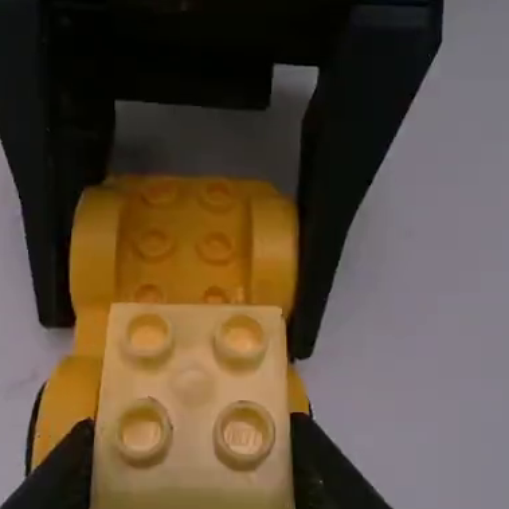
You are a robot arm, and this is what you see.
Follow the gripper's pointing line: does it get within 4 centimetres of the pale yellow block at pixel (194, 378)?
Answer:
Yep.
